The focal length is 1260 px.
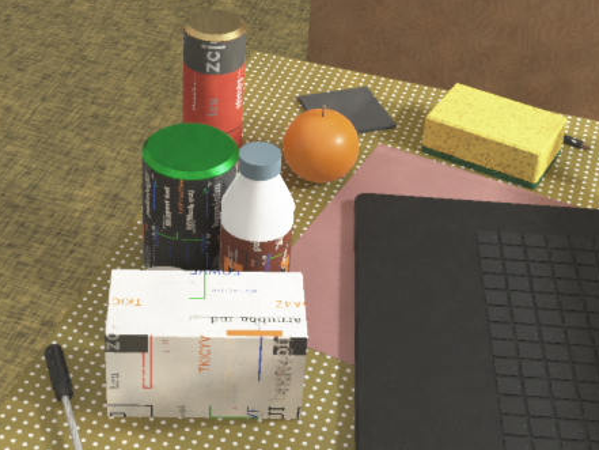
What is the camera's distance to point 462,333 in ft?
3.11

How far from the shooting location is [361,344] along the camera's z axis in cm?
93.2

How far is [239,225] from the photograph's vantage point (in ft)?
2.94

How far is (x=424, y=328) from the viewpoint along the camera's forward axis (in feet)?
3.12

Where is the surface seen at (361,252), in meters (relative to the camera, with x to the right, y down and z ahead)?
(0.050, 0.022, 1.018)

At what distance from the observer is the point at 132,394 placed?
0.86m

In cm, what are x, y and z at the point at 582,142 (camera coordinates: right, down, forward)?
(25.9, -7.6, 117.6)

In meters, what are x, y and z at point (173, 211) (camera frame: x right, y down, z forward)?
(-0.094, -0.010, 0.941)

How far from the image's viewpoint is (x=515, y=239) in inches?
41.01

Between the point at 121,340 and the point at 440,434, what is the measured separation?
224 mm

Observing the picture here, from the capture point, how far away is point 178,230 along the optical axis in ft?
3.12

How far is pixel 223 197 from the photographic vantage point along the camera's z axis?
0.91 m

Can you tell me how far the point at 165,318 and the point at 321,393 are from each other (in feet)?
0.44

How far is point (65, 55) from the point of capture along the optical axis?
2.69 m
